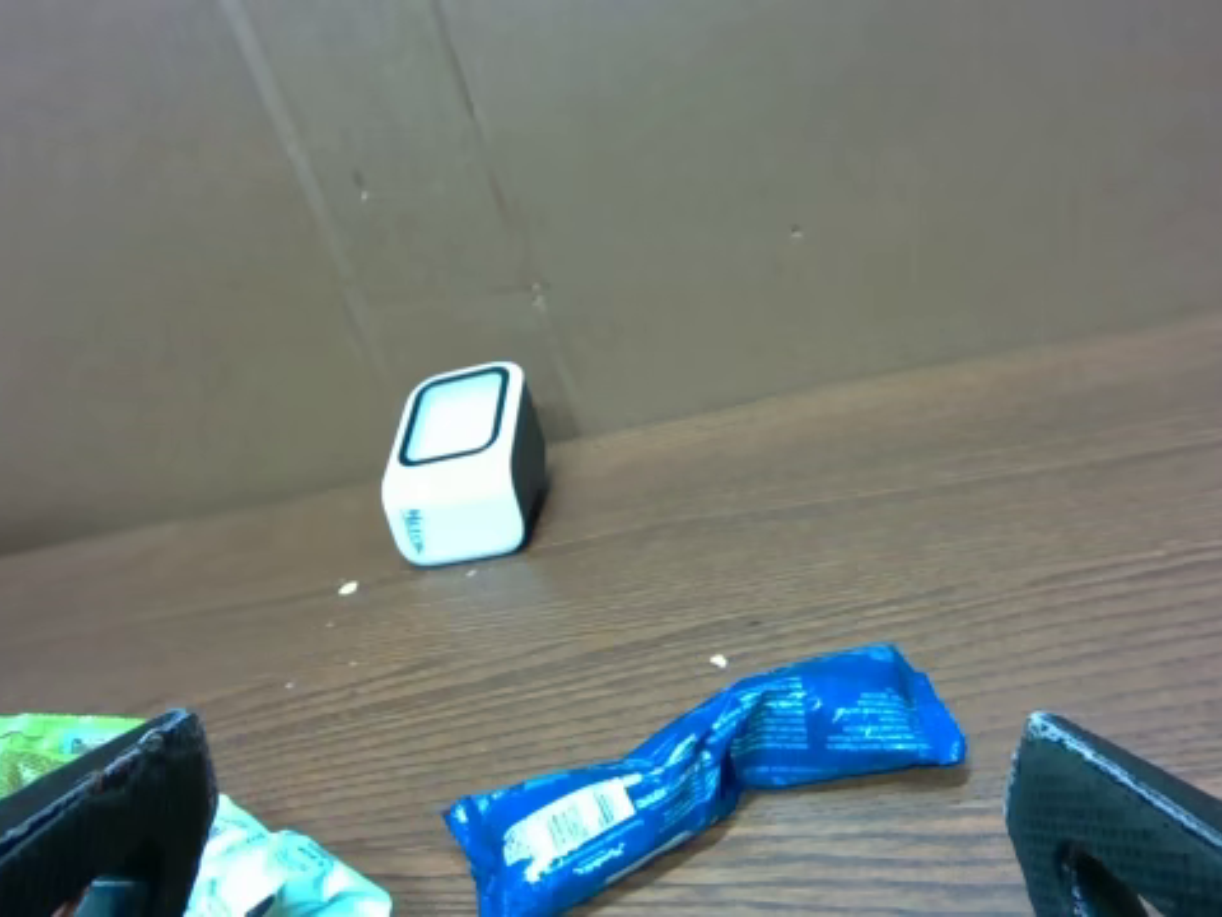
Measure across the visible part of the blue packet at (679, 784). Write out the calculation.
Real span ≈ 17.9 cm
Edge pixels: (472, 862), (932, 691)
Span in pixels = sqrt((932 - 472)^2 + (862 - 691)^2) = 491 px
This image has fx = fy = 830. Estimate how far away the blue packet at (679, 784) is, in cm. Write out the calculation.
Depth = focal length * real span / span in pixels = 830 * 17.9 / 491 = 30.3 cm
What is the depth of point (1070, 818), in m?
0.083
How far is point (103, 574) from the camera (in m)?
0.700
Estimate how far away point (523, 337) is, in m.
0.642
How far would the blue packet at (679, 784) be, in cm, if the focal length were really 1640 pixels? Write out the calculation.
Depth = focal length * real span / span in pixels = 1640 * 17.9 / 491 = 59.8 cm
